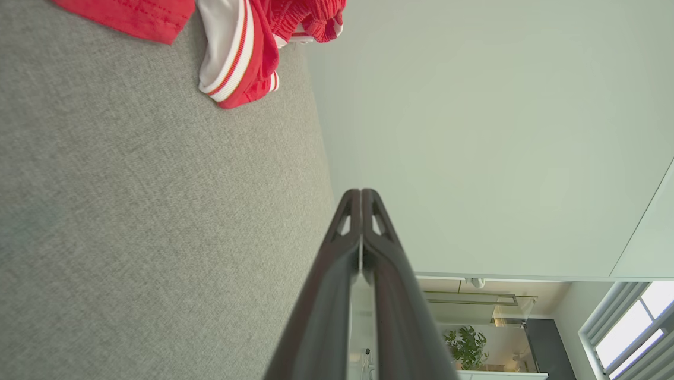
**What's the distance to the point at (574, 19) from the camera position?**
55.2 cm

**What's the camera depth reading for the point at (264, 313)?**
25.1 cm

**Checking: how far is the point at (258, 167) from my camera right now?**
23.5 cm

